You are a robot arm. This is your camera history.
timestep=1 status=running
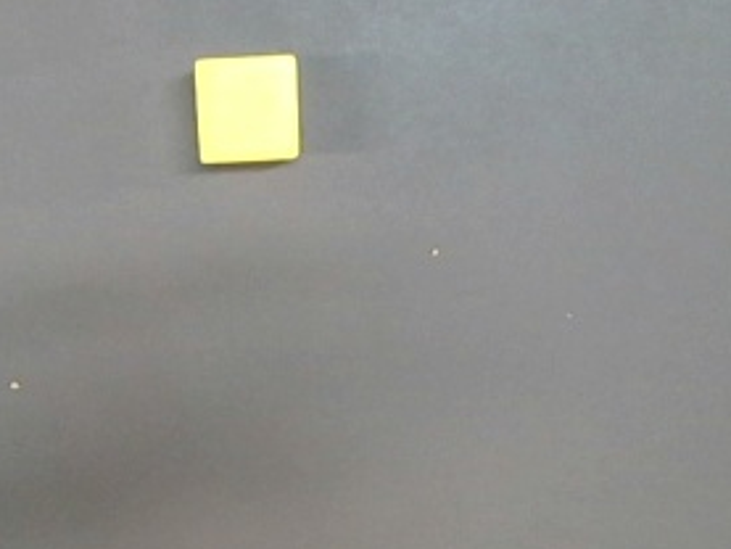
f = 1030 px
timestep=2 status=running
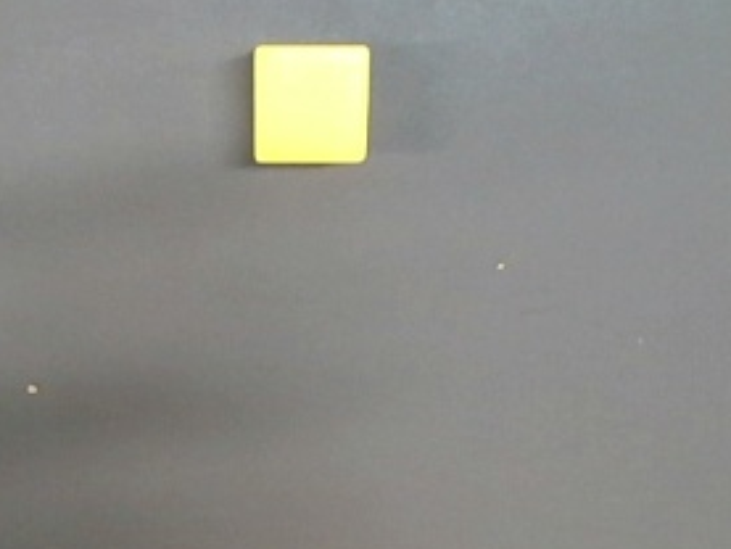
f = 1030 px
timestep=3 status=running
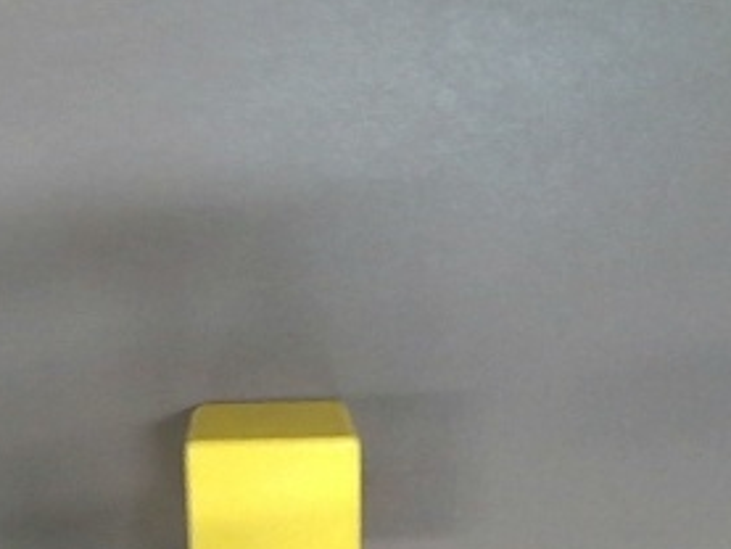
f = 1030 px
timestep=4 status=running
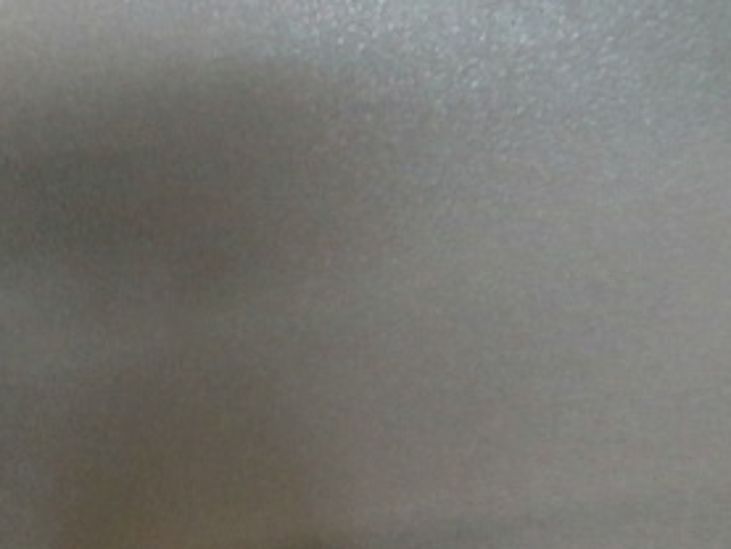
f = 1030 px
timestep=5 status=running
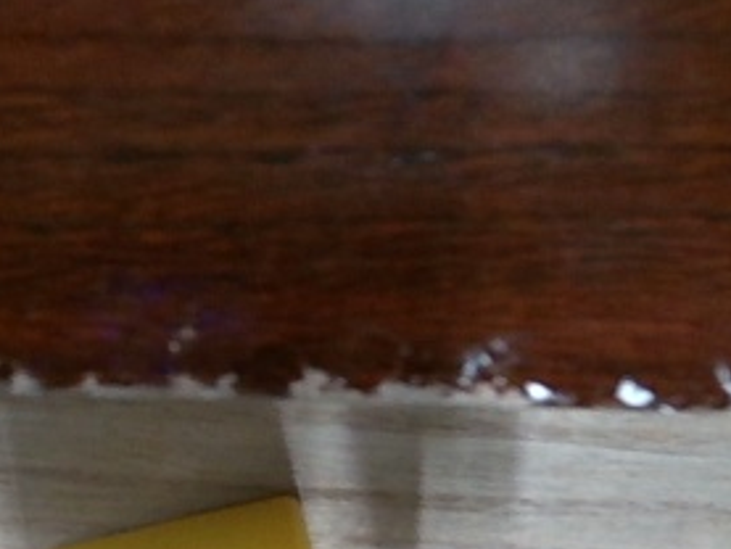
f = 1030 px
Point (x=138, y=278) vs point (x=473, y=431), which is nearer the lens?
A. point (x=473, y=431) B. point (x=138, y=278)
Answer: B.
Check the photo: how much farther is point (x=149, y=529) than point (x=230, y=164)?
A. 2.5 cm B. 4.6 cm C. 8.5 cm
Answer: C.
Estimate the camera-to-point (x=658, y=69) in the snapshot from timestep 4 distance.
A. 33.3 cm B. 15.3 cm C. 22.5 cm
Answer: B.
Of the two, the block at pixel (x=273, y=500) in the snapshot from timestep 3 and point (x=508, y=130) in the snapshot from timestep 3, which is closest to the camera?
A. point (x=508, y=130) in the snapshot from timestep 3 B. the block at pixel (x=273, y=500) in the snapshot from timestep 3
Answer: B.
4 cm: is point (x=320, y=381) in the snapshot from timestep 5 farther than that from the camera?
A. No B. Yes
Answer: B.
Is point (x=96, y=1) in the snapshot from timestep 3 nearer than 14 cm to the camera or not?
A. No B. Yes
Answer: A.
